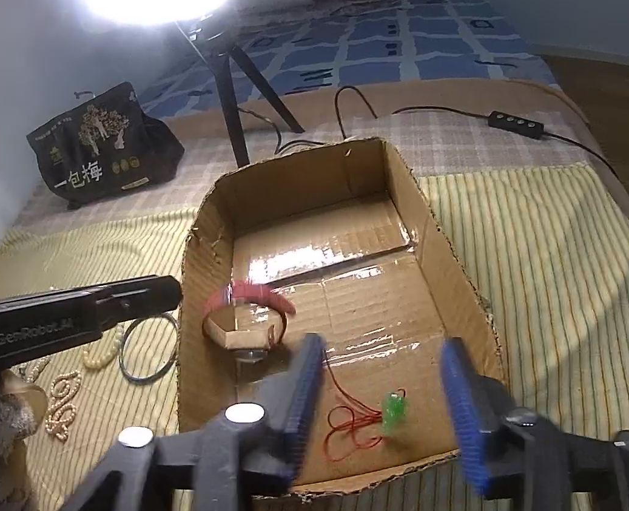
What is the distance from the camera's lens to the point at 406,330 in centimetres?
25.2

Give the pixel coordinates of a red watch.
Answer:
[248, 304]

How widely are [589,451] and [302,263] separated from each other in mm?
270

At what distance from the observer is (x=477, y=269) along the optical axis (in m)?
0.272

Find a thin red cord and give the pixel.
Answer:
(348,422)

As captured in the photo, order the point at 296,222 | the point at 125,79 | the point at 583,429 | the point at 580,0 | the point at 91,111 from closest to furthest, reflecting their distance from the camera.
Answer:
the point at 583,429 < the point at 296,222 < the point at 91,111 < the point at 125,79 < the point at 580,0

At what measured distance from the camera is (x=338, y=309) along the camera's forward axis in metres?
0.279

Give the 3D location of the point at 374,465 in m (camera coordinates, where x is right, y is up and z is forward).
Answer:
(0.031, -0.126, 0.197)

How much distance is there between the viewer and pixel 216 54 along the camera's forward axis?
37.5 centimetres

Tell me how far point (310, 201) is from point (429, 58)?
1.526 feet

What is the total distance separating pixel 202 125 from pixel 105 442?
48.8 centimetres

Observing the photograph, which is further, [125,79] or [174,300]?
[125,79]

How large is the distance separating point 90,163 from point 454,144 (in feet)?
1.626

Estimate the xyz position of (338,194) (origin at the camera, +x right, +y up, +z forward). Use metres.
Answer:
(0.022, 0.058, 0.350)

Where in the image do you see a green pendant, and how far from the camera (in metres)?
[395,410], 0.204 metres

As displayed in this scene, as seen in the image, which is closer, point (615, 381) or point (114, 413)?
point (615, 381)

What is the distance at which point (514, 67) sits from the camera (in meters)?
0.536

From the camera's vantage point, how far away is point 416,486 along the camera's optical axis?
0.186 metres

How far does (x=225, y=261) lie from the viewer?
326 millimetres

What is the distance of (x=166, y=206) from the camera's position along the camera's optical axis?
43.9cm
